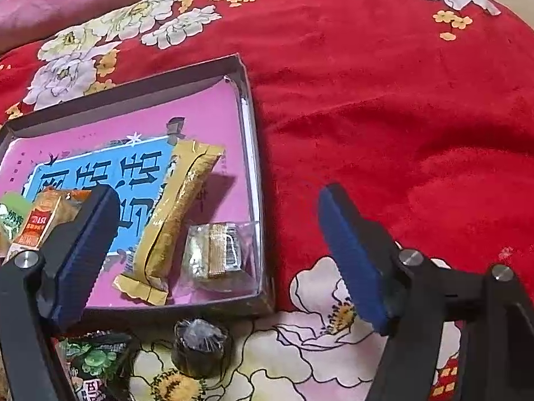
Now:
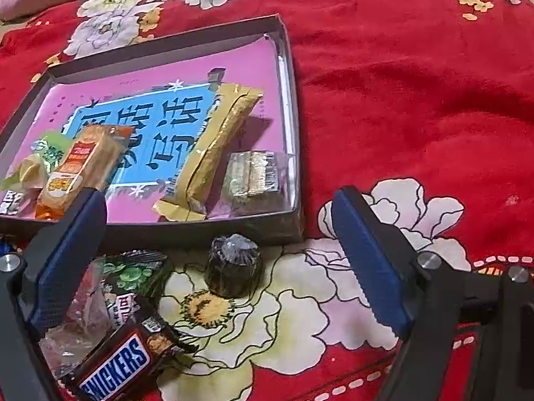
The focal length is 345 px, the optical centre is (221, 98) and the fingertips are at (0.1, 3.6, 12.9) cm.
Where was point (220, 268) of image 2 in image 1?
[185, 354]
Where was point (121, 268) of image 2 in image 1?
[86, 350]
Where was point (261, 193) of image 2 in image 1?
[222, 273]
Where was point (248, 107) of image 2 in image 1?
[207, 169]
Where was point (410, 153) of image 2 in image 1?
[390, 205]
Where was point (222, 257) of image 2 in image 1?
[185, 344]
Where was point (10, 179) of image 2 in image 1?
out of view
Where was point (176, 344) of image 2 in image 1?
out of view
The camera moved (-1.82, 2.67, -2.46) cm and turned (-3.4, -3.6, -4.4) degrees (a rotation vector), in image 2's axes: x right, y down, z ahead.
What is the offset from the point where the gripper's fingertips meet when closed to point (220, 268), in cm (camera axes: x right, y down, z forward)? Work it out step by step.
In image 1: (185, 354)
Lens distortion: too large to triangulate
Estimated depth ≈ 17.2 cm
Right of the camera ≈ -0.1 cm
Down from the camera ≈ 9.2 cm
Offset = (right, down, depth) - fingertips = (-0.1, 9.2, 17.2) - (0.1, 3.6, 12.9) = (-0.2, 5.6, 4.3) cm
Between the fingers? no
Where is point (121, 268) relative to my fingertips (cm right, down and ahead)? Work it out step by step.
In image 1: (86, 350)
Lens distortion: too large to triangulate
Estimated depth ≈ 18.8 cm
Right of the camera ≈ -6.2 cm
Down from the camera ≈ 10.5 cm
Offset = (right, down, depth) - fingertips = (-6.2, 10.5, 18.8) - (0.1, 3.6, 12.9) = (-6.3, 6.9, 5.9) cm
Between the fingers? no
